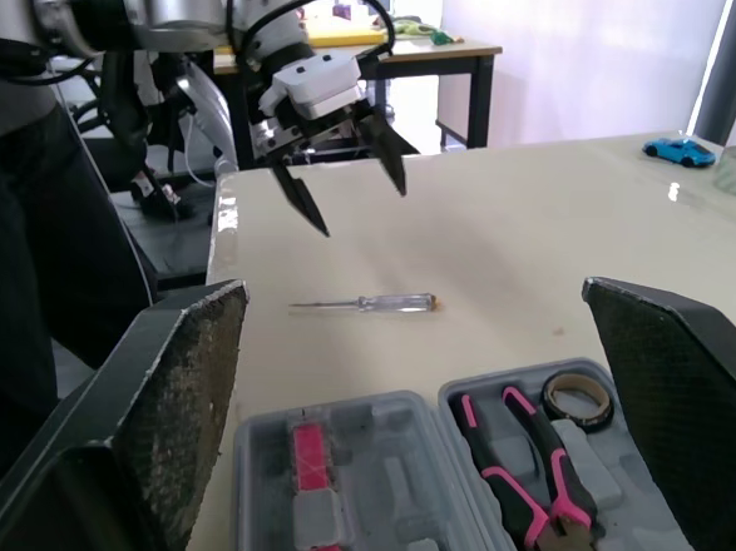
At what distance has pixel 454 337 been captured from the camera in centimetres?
39.5

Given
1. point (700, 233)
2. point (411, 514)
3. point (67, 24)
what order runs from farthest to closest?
point (700, 233), point (67, 24), point (411, 514)

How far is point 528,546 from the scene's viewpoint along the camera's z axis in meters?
0.24

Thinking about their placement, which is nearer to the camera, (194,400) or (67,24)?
(194,400)

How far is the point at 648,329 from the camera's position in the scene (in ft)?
0.26

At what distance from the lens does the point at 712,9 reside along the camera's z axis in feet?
2.78

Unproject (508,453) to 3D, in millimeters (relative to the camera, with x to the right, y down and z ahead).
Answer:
(81, 104, 286)

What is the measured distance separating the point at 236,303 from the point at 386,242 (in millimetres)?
441

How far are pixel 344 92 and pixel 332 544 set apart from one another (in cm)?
27.7

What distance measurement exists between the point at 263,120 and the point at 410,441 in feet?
0.85

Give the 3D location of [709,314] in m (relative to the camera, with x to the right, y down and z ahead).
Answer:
(0.051, 0.006, 0.072)

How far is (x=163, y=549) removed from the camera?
0.06 meters

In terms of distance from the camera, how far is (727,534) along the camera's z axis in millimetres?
64

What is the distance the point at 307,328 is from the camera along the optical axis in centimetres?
41.1

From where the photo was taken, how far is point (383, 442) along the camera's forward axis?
0.985ft

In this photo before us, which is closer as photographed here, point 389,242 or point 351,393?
point 351,393

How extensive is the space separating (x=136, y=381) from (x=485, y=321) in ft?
1.23

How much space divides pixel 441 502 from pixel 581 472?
3.12 inches

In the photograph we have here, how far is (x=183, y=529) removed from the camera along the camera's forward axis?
0.07m

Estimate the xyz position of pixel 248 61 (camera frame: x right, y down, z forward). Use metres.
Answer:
(-0.088, -0.158, 0.359)

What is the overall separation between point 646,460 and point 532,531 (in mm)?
186

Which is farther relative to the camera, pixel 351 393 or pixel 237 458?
pixel 351 393

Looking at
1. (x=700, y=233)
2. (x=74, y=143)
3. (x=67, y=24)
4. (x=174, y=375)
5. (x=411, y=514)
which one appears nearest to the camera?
(x=174, y=375)
